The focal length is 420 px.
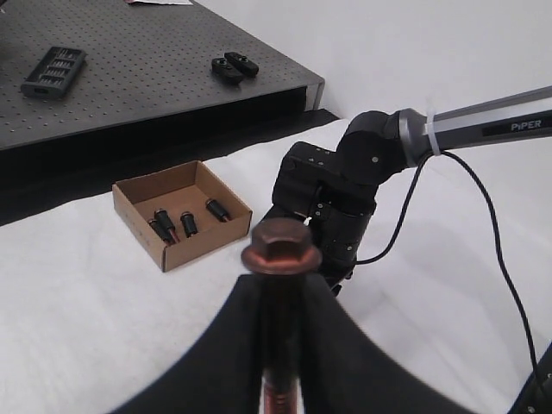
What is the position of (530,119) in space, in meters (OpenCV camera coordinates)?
(0.207, -0.056, 0.351)

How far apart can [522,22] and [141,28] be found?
859 mm

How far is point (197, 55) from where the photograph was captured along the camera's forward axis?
1.035 metres

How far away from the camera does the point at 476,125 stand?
378 mm

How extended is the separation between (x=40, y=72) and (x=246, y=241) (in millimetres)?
489

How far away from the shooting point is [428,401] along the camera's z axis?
62 mm

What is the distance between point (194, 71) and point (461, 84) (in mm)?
562

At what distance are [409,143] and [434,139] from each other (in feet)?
0.079

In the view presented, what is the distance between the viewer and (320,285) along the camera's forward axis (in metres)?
0.107

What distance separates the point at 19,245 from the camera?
0.583m

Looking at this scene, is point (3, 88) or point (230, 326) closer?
point (230, 326)

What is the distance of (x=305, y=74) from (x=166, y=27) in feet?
1.323

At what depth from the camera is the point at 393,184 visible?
86.3cm

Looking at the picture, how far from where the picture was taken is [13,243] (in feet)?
1.917

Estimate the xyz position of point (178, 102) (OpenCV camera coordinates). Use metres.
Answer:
(-0.195, -0.171, 0.843)

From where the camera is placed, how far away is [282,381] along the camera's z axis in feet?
0.367

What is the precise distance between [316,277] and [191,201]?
61.4cm

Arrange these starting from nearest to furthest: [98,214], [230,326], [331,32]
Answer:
1. [230,326]
2. [98,214]
3. [331,32]

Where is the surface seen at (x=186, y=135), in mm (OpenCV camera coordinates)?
(-180, -106, 853)

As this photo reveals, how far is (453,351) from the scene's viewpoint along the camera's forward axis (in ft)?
1.872

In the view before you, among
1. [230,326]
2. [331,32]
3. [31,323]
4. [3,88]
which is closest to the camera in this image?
[230,326]

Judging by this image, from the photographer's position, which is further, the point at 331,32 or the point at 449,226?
the point at 331,32

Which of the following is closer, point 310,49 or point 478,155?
point 478,155
